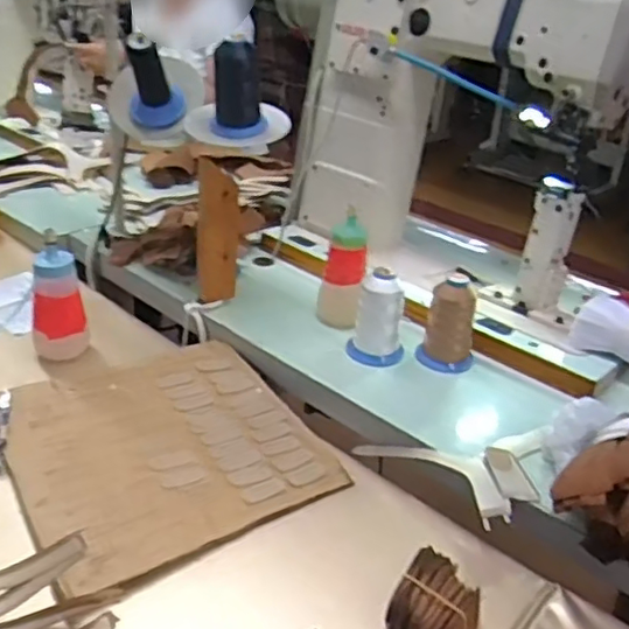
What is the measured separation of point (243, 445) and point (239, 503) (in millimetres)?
90

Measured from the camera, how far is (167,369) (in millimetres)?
841

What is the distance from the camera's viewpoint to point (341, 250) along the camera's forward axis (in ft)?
2.929

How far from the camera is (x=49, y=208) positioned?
4.065 ft

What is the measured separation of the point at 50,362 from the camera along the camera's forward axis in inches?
33.86

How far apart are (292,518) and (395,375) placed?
0.239 metres

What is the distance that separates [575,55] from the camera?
826 mm

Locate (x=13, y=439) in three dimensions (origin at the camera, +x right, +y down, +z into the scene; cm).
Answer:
(-29.6, 12.2, 71.3)

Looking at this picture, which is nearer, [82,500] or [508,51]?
[82,500]

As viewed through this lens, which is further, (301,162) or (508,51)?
(301,162)

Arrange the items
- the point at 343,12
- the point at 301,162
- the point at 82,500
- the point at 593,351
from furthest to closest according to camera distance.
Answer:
the point at 301,162
the point at 343,12
the point at 593,351
the point at 82,500

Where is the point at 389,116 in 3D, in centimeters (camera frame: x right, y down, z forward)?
(10.6, -28.2, 101.1)

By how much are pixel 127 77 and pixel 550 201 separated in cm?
56.0

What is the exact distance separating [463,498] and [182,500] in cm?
26.1

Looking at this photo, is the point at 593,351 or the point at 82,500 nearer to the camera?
the point at 82,500

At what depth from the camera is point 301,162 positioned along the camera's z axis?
1112mm

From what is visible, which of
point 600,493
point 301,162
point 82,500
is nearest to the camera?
point 600,493

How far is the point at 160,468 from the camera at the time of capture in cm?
70.2

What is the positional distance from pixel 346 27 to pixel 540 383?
562 millimetres

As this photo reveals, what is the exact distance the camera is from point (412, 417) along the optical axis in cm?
84.0

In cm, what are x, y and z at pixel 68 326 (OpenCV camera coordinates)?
(-28.4, 1.3, 83.5)

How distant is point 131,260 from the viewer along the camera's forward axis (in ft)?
3.337

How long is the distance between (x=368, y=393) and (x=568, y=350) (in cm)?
25.2
